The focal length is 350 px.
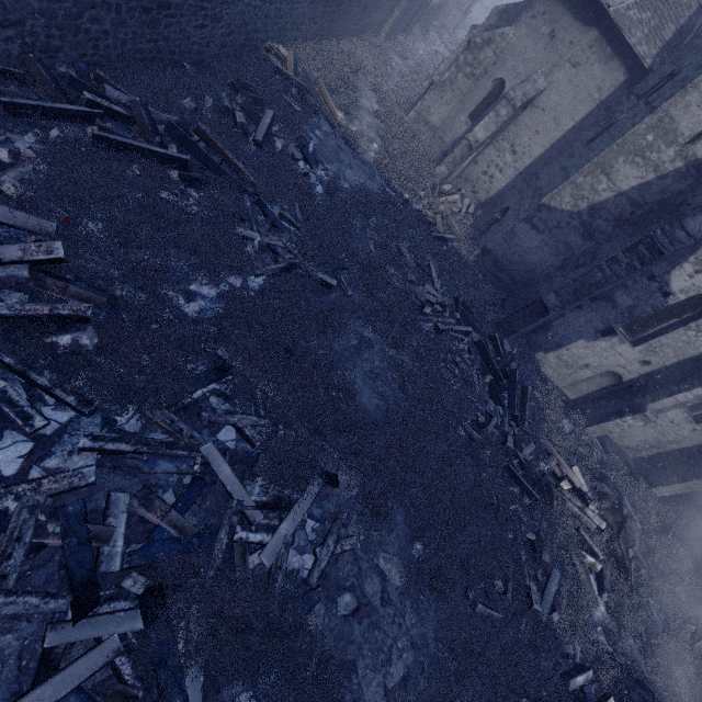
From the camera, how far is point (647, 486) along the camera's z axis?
43.8 ft

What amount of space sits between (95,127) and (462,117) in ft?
49.4

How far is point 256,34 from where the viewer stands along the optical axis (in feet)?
34.5

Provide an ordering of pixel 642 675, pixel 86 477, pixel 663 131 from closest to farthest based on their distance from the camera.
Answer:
pixel 86 477
pixel 642 675
pixel 663 131

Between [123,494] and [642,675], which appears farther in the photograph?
[642,675]

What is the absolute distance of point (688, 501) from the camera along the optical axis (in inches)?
614

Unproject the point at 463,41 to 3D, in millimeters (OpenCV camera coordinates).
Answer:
(6176, -17022, 19281)

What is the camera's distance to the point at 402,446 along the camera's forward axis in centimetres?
691

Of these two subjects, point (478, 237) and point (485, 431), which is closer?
point (485, 431)

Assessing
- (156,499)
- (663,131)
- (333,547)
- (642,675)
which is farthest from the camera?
(663,131)

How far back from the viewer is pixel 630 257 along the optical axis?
365 inches

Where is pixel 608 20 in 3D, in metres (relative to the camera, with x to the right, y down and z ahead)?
(8.48, -10.90, 11.57)

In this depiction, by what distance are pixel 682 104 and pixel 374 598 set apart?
554 inches

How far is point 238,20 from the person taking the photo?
939 cm

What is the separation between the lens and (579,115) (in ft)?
43.7

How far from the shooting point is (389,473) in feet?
21.6

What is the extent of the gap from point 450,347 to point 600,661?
7.78 m

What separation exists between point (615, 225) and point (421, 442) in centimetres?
1040

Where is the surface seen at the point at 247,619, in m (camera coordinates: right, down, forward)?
(-1.26, 3.27, 4.27)

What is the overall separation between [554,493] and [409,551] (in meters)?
5.62

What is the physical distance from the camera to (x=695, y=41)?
10.4 metres

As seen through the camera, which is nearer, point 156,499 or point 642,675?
point 156,499

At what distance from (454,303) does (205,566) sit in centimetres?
917
